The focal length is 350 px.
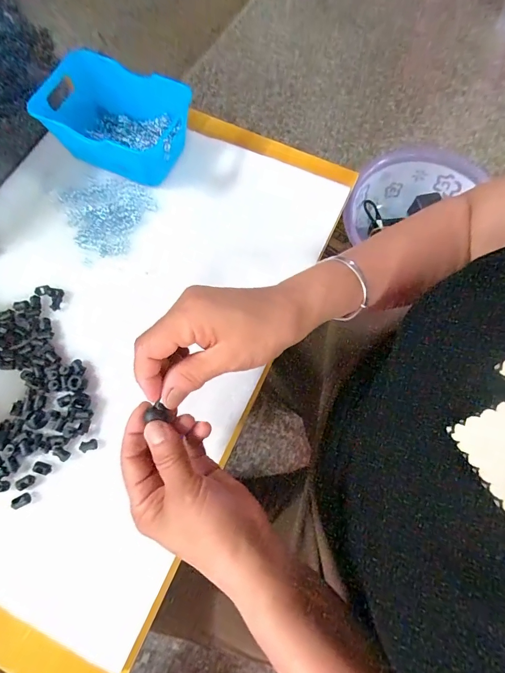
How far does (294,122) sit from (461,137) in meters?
0.513

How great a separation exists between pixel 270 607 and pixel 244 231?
1.152ft

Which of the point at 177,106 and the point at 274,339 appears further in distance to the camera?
the point at 177,106

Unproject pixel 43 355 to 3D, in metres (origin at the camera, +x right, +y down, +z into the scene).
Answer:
(-0.206, 0.019, 0.349)

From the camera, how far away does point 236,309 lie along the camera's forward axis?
0.227 meters

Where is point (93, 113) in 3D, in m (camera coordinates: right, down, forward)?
(-0.188, -0.264, 0.420)

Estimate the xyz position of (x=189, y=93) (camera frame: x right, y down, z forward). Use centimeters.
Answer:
(-6.9, -26.5, 38.5)

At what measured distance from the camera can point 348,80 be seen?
3.934ft

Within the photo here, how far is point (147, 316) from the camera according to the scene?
38.2 cm

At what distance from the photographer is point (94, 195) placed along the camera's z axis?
41.0cm

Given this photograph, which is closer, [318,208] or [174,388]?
[174,388]

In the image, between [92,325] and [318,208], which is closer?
[92,325]

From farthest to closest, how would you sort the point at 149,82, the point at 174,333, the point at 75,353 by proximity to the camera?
1. the point at 149,82
2. the point at 75,353
3. the point at 174,333

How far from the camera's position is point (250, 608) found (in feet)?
0.727

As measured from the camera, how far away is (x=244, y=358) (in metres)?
0.235

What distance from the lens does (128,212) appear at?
0.402m

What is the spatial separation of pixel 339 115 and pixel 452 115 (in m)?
0.329

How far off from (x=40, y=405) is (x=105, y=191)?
0.247m

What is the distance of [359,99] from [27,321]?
1162 millimetres

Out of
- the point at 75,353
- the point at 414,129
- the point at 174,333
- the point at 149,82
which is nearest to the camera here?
the point at 174,333

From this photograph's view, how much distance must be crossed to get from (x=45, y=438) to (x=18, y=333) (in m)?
0.111

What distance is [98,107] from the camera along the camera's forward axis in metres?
0.418

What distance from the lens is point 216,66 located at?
3.559 ft
